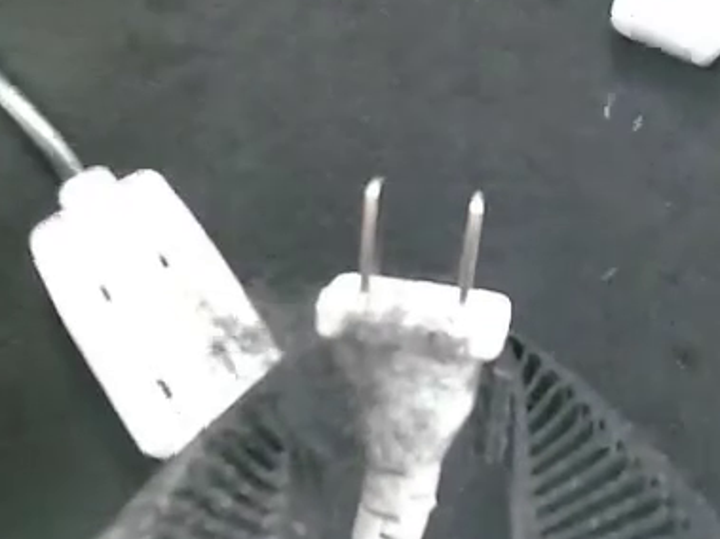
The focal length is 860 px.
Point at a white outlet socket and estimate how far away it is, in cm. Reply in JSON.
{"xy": [147, 304], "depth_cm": 16.3}
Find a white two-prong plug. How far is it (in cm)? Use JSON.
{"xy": [409, 346], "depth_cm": 11.1}
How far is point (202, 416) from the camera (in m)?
0.160
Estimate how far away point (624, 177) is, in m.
0.210
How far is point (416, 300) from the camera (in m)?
0.110
